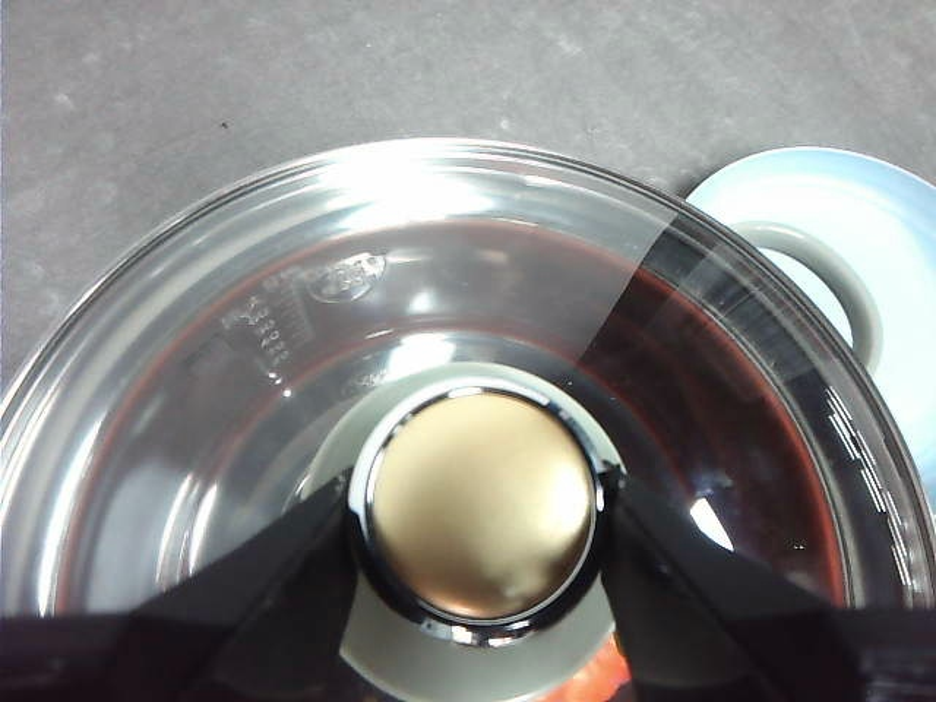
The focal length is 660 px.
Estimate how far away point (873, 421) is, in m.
0.186
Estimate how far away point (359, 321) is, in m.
0.220
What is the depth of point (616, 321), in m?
0.218
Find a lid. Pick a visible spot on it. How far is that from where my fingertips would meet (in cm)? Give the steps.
Where the fingertips would meet: pixel (478, 486), depth ≈ 13.3 cm
Lid: pixel (177, 416), depth ≈ 20.1 cm
Ahead = object depth - fingertip depth = 20.1 - 13.3 = 6.8 cm
Right of the fingertips ≈ -9.1 cm
Down from the fingertips ≈ -0.8 cm
Distance = sqrt(ahead^2 + right^2 + down^2) = sqrt(6.8^2 + (-9.1)^2 + (-0.8)^2) = 11.4 cm
